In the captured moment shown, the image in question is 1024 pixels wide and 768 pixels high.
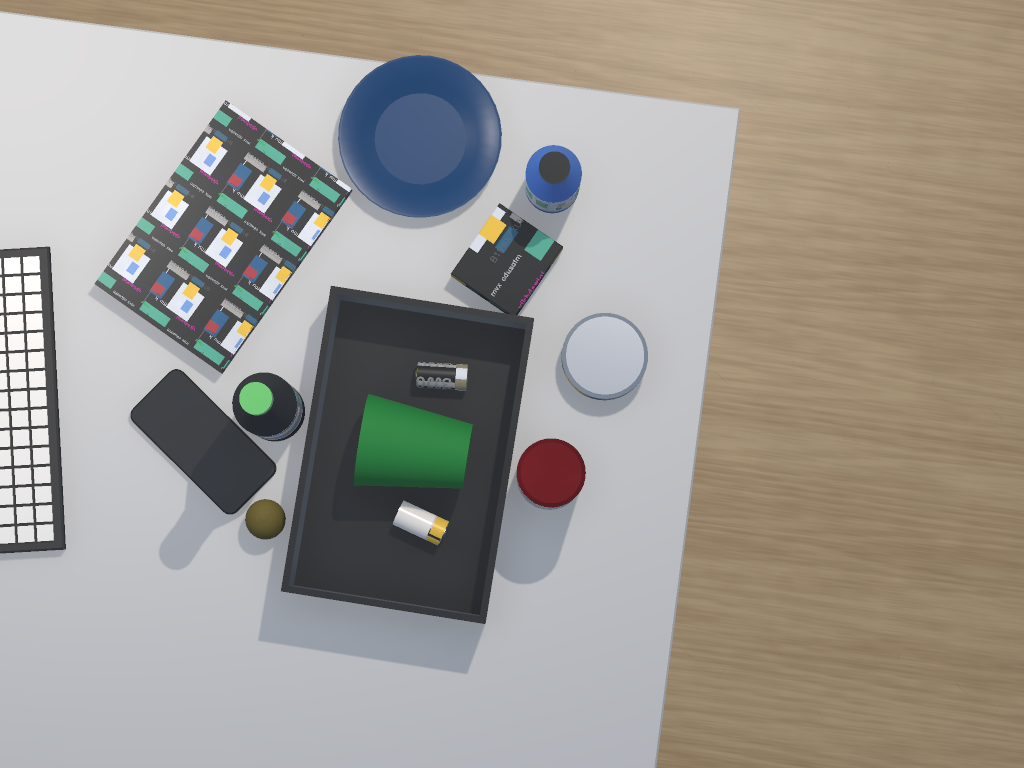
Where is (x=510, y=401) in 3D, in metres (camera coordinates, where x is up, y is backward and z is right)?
(-0.017, -2.950, -0.001)

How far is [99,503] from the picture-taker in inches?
115.97

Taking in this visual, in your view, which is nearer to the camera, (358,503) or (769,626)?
(358,503)

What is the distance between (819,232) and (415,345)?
789 millimetres

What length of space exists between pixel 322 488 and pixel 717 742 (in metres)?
0.801

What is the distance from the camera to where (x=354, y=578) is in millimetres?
2939

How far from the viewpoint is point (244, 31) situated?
11.767ft

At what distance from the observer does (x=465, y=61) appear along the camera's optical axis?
3.585 m

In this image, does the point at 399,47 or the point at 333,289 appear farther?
the point at 399,47

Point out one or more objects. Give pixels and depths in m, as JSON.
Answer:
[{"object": "plate", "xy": [419, 136], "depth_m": 2.965}]

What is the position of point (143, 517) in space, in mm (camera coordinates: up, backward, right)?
(-132, -2945, -365)

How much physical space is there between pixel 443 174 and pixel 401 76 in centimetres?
10.6

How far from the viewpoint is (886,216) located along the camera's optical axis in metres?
3.575

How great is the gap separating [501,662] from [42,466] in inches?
19.41

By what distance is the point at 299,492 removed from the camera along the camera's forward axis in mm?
2872

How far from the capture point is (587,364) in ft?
9.581

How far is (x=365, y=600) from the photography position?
9.402 feet
